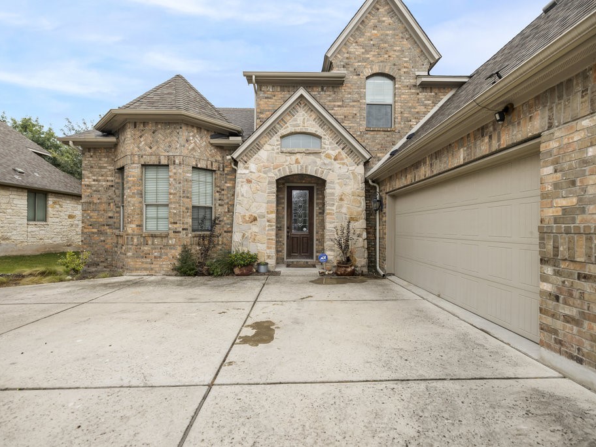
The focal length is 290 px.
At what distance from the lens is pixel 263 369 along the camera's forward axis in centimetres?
291

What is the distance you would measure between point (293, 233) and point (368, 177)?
333 cm

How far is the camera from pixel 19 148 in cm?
1551

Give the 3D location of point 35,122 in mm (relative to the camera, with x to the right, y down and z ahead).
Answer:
(-23155, -8907, 25898)

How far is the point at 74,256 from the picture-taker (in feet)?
29.0

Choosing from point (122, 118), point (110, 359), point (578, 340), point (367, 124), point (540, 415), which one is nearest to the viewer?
point (540, 415)

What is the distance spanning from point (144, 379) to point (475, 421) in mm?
2781

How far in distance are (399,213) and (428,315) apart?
3.74 m

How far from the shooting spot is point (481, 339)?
3.65 meters

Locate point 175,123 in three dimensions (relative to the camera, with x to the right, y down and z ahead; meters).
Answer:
(-3.66, -2.99, 8.75)

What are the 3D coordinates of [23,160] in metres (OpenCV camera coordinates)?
(-13.77, -3.20, 14.74)

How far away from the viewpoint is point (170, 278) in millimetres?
8209

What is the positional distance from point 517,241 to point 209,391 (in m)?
3.97

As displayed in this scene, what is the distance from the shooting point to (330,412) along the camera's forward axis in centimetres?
224

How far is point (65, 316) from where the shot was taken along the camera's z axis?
4.66 metres

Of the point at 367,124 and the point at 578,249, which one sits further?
the point at 367,124

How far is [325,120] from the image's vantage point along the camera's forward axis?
8.69 meters

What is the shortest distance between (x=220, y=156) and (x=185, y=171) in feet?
4.36

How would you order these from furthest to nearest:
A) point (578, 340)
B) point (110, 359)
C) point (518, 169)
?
point (518, 169), point (110, 359), point (578, 340)

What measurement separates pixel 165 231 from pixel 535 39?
9.30m

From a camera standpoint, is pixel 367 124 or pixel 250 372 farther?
pixel 367 124

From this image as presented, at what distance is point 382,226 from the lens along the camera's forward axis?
8729 millimetres

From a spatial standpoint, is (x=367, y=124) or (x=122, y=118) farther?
(x=367, y=124)
